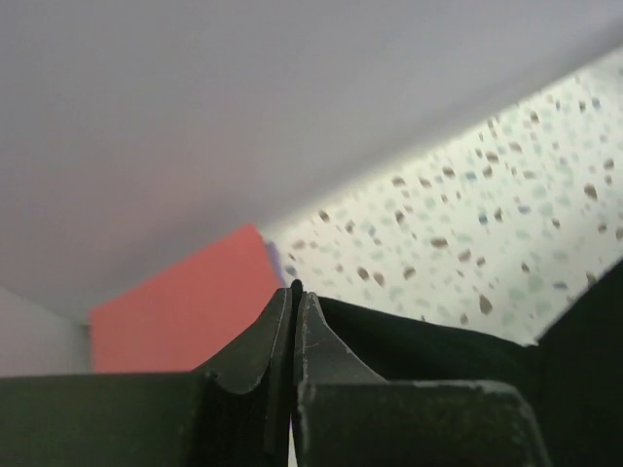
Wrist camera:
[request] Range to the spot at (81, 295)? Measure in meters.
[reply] Looks like 0.531 meters.
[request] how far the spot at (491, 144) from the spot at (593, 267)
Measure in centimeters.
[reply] Roughly 23.8 centimeters in a straight line.
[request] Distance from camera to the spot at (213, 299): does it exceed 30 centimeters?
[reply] Yes
